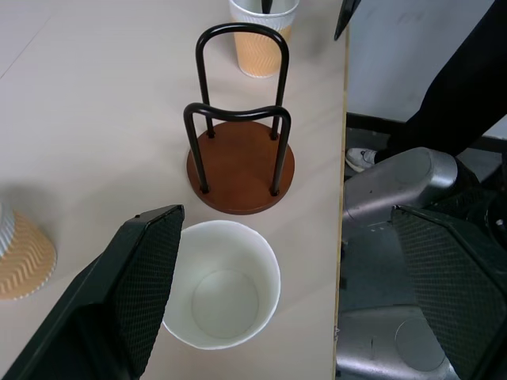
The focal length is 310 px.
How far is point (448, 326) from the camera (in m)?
0.075
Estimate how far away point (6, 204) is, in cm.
20.7
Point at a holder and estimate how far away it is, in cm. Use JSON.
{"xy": [243, 153], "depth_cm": 31.1}
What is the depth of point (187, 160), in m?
0.310
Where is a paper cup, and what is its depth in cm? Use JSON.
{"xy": [224, 296], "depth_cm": 25.4}
